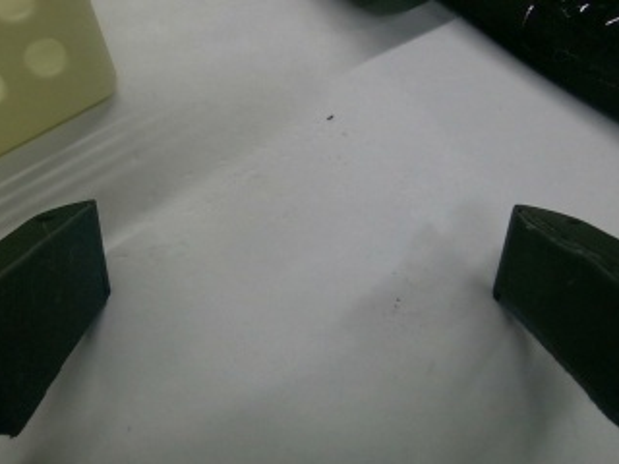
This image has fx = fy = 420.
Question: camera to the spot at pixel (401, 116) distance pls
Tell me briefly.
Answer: The spot at pixel (401, 116) sits 0.121 metres from the camera.

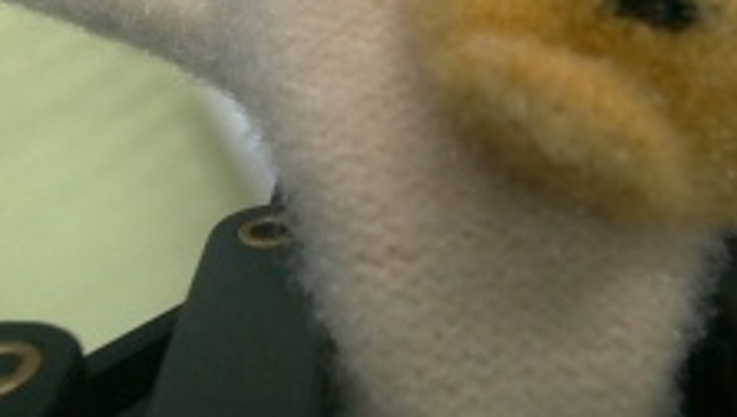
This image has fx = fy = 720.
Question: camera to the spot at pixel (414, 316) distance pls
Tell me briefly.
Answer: The spot at pixel (414, 316) sits 0.065 metres from the camera.

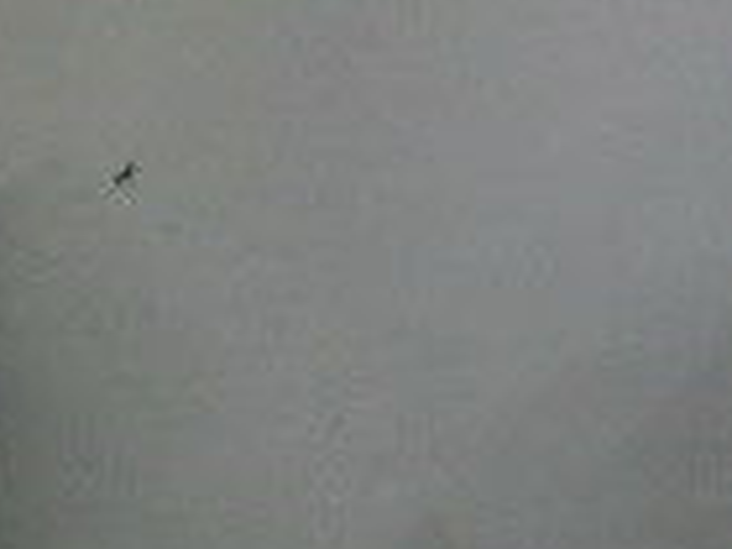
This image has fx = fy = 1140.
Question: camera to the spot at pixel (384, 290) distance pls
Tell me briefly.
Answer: The spot at pixel (384, 290) sits 0.099 metres from the camera.

